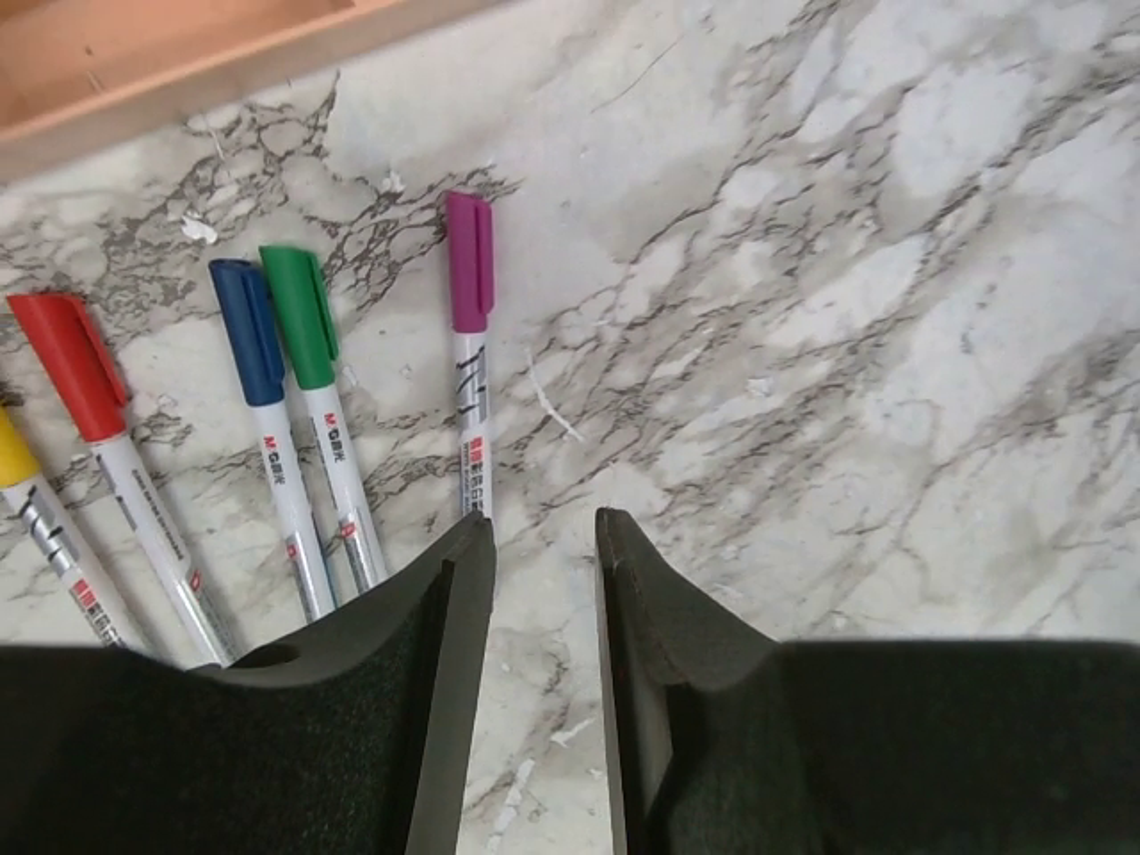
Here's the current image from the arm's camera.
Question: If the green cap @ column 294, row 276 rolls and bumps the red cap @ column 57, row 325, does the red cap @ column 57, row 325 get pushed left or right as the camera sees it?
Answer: Left

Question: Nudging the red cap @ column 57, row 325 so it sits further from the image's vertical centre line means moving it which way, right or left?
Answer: Left

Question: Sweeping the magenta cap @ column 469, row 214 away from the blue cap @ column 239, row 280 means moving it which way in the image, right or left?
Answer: Right

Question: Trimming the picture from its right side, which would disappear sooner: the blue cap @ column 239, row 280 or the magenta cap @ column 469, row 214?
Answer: The magenta cap

